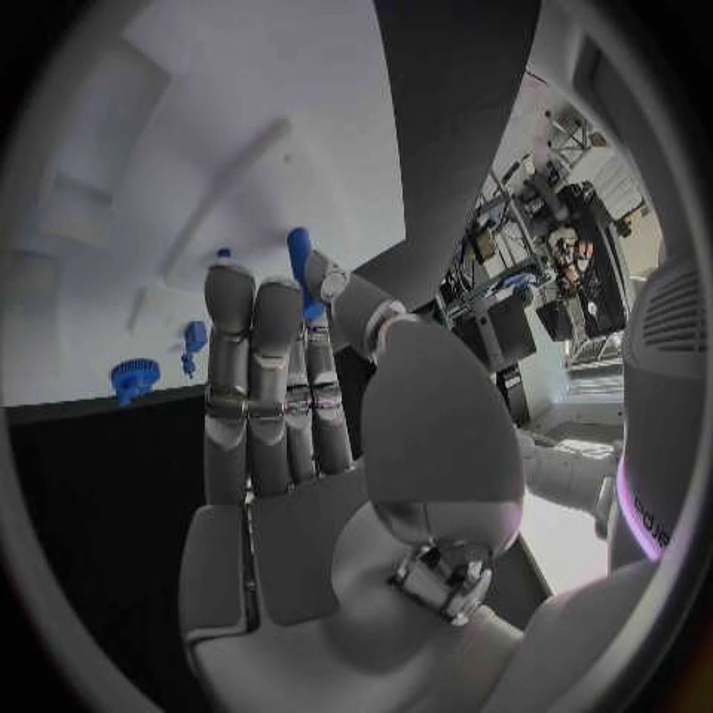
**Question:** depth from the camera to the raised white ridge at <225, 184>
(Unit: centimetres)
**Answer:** Estimated at 7.5cm.

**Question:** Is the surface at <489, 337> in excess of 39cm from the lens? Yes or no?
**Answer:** yes

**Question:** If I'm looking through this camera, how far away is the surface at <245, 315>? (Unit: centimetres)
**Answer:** 7.0cm.

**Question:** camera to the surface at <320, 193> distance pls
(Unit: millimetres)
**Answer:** That's 112mm.

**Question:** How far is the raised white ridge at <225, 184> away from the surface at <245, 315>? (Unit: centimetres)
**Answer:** roughly 6.2cm

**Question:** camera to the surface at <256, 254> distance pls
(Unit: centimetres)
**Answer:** The depth is 13.0cm.

